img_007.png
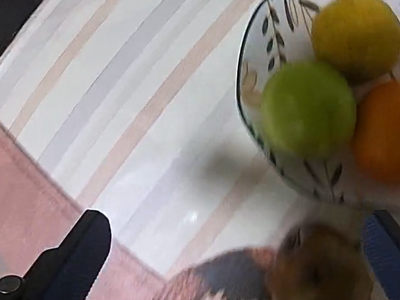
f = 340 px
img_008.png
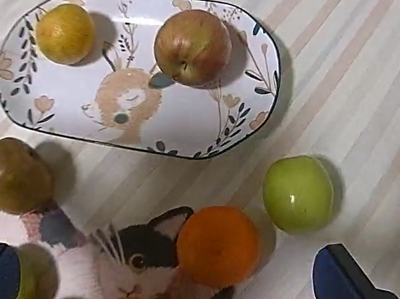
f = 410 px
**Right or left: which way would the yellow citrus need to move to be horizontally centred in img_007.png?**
Left

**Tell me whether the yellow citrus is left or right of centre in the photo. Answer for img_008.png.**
Left

